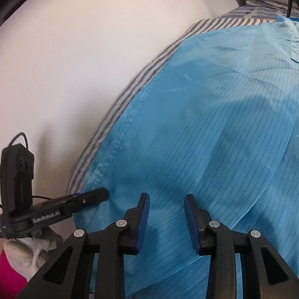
Input: Kindly provide the distance between the surface at column 97, row 85 and the surface at column 192, row 274. Roughly is fine.
Output: approximately 42 cm
Input: If you measured from the camera, would the garment seen at column 220, row 128 or the white wall seen at column 59, row 69 be closer?
Output: the garment
Input: the camera and the surface at column 82, row 53 more than 45 cm apart?
Output: no
Input: I'm checking: the surface at column 231, row 206 further than 20 cm from the camera?
Output: no
Input: How much further from the camera does the surface at column 98, row 161 appear to be than the surface at column 192, row 274? Roughly is fine.
Output: approximately 11 cm
Input: Find how much deeper the surface at column 97, row 85 is than the surface at column 179, row 158 in this image. Roughly is fine.
Output: approximately 22 cm
Input: How far is the surface at column 214, row 232 from where the picture was taken? Roughly is fine.
Output: approximately 6 cm
